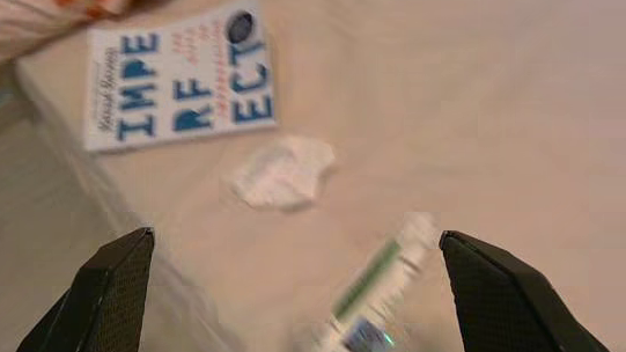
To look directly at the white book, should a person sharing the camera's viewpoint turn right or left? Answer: left
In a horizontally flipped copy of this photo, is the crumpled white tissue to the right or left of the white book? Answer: left
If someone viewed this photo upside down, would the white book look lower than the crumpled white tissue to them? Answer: yes
